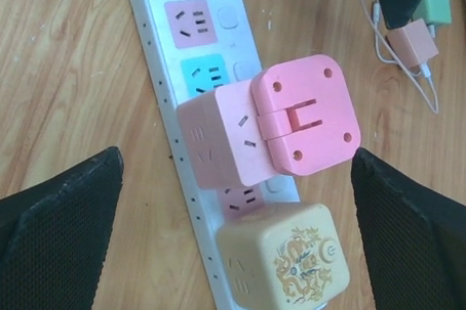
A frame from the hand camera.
Query: Which way should I jog the tool to line it up with the beige cube at (284, 263), left or right?
(1) right
(2) left
Result: 1
Query: Sideways, where's the strip at (175, 2) compared to the fingertips?
(1) left: 5 centimetres
(2) right: 5 centimetres
Result: 1
Query: is it lined up with the pink cube at (268, 120) within 4 centimetres or not
(1) Yes
(2) No
Result: 2
Query: Determine the axial distance between the fingertips and the pink cube at (268, 120).
(1) 19 centimetres
(2) 12 centimetres
(3) 32 centimetres
(4) 7 centimetres
Result: 4
